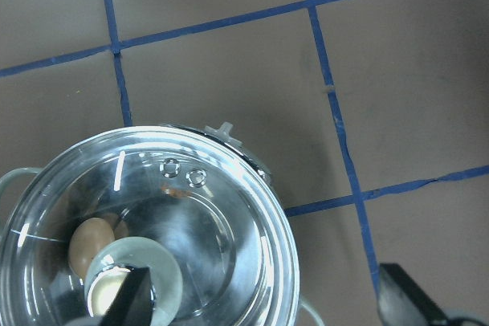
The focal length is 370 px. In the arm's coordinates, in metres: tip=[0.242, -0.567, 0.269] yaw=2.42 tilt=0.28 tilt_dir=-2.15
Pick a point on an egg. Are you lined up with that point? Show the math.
Egg: at (93, 234)
Going straight down, the gripper lands at: (257, 236)
Error right in the image ≈ -0.157 m
Error up in the image ≈ 0.002 m
Image right, in the arm's axes = (cos(yaw), sin(yaw)) = (cos(2.42), sin(2.42)) = (-0.751, 0.661)
Image up, in the arm's axes = (-sin(yaw), cos(yaw)) = (-0.661, -0.751)
Move = error right * image right + error up * image up = -0.157 * (-0.751, 0.661) + 0.002 * (-0.661, -0.751) = (0.117, -0.105) m
Target = tip + move = (0.242, -0.567) + (0.117, -0.105) = (0.359, -0.672) m
Distance to move = sqrt(0.117^2 + (-0.105)^2) = 0.157 m
Lined up (within 0.02 m)? 0.157 >= 0.02, so no
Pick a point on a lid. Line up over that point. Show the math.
Lid: at (172, 187)
Going straight down, the gripper lands at: (257, 236)
Error right in the image ≈ -0.083 m
Error up in the image ≈ 0.046 m
Image right, in the arm's axes = (cos(yaw), sin(yaw)) = (cos(2.42), sin(2.42)) = (-0.751, 0.661)
Image up, in the arm's axes = (-sin(yaw), cos(yaw)) = (-0.661, -0.751)
Move = error right * image right + error up * image up = -0.083 * (-0.751, 0.661) + 0.046 * (-0.661, -0.751) = (0.032, -0.089) m
Target = tip + move = (0.242, -0.567) + (0.032, -0.089) = (0.274, -0.656) m
Distance to move = sqrt(0.032^2 + (-0.089)^2) = 0.095 m
Lined up already (within 0.02 m)? 0.095 >= 0.02, so no
